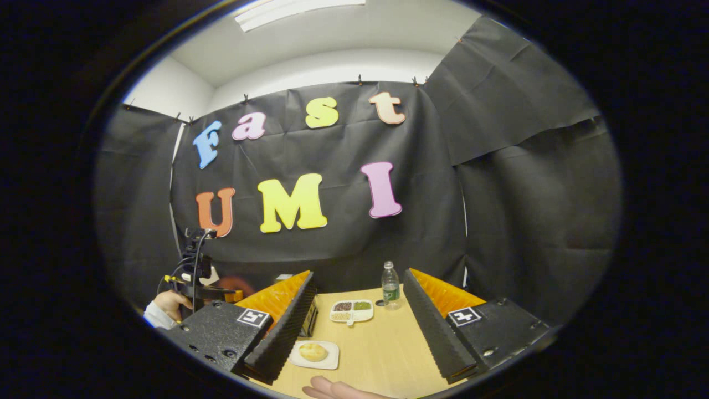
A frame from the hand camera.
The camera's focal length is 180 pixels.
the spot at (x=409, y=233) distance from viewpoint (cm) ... 88.8
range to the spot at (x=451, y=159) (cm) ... 91.6
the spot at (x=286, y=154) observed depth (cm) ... 91.6
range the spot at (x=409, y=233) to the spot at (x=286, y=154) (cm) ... 82.8
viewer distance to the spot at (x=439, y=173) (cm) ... 91.8
